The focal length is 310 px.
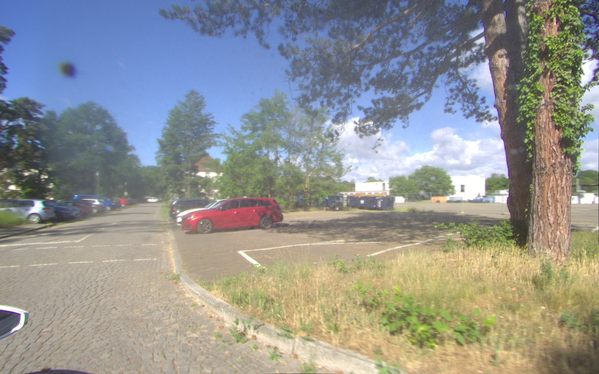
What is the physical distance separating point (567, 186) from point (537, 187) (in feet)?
1.40

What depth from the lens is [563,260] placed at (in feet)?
18.6

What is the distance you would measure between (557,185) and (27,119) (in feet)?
256

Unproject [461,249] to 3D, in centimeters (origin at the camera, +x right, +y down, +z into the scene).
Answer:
(370, 125, 699)

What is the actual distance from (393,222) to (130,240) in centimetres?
1174

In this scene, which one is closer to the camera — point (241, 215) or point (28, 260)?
point (28, 260)

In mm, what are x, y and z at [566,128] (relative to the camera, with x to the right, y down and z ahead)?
(4847, -1127, 5565)

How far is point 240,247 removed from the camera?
30.2ft

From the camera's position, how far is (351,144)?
99.5 ft

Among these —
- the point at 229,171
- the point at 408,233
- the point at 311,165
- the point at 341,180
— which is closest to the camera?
the point at 408,233

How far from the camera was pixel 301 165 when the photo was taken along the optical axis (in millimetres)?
32500

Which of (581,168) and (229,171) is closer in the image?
(581,168)

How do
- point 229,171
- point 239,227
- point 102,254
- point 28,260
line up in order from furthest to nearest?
1. point 229,171
2. point 239,227
3. point 102,254
4. point 28,260

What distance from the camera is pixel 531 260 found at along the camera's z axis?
565 centimetres

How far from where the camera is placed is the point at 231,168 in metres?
24.3

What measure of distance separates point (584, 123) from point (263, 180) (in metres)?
23.2

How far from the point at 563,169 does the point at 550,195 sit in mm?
503

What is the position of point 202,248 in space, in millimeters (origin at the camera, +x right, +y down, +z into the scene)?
(-2909, 1609, 9129)

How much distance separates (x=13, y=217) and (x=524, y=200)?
884 inches

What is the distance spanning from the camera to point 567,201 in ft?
18.6

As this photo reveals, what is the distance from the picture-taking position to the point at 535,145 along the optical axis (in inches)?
235

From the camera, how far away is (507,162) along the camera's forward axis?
7204 mm
